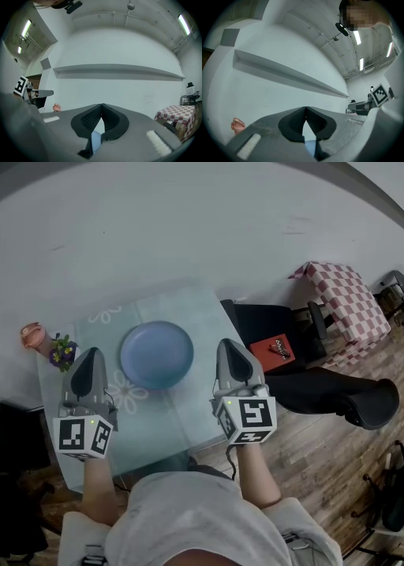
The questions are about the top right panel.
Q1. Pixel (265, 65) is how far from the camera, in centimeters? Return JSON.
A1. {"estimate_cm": 45.4}

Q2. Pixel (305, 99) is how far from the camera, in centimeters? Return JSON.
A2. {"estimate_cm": 68.1}

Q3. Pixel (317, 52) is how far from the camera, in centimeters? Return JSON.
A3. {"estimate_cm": 127.4}

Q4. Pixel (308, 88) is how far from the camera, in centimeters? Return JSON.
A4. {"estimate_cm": 79.0}

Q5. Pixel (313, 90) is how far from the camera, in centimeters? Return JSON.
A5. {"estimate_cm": 84.3}

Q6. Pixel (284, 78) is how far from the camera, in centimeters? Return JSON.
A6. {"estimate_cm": 59.4}

